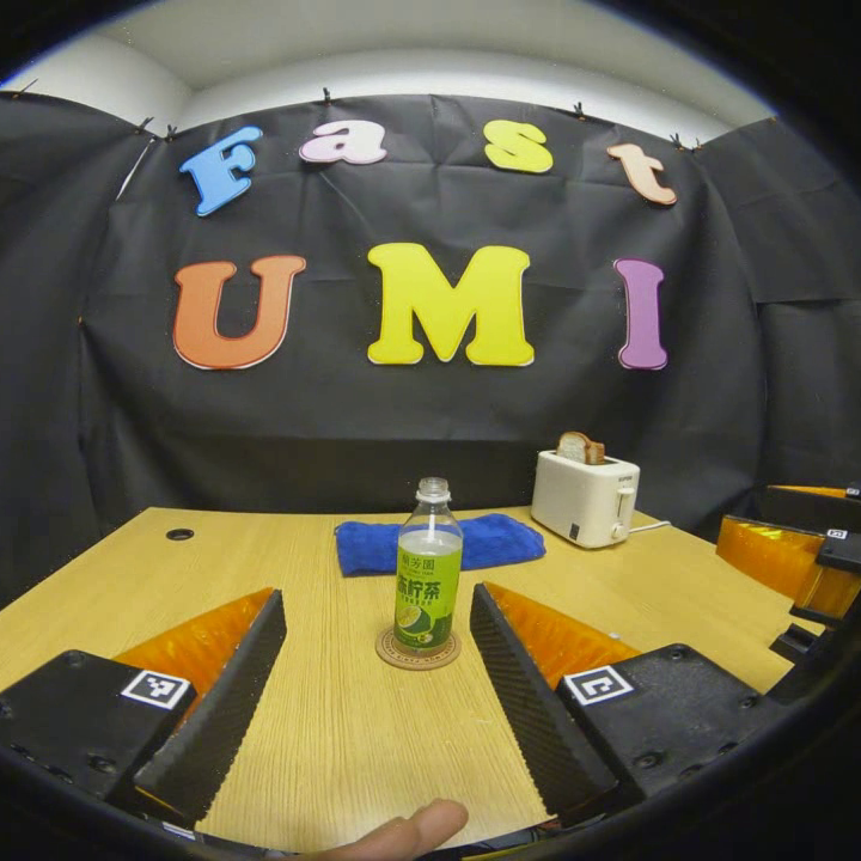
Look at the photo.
Compared with 2.8 cm, is the bottle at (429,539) narrower? Nope
Someone wants to drag the bottle to the toaster. Do they drag it right or left in the picture? right
For the toaster, the stationary target, which direction must the round coaster at (398,659) be moved horizontally in the image? right
Image question: is the toaster up or down from the round coaster at (398,659)? up
From the bottle at (429,539) to the cloth at (504,542): what is the 3D move in camera-relative left/right, up/down and forward/back? In centimeters, please. right 15.7, down 9.0, forward 25.1
If the bottle is the reference, is the toaster closer to the camera or farther away? farther
If someone dragged the round coaster at (398,659) to the cloth at (504,542), would that drag bring the object closer to the camera or farther from it? farther
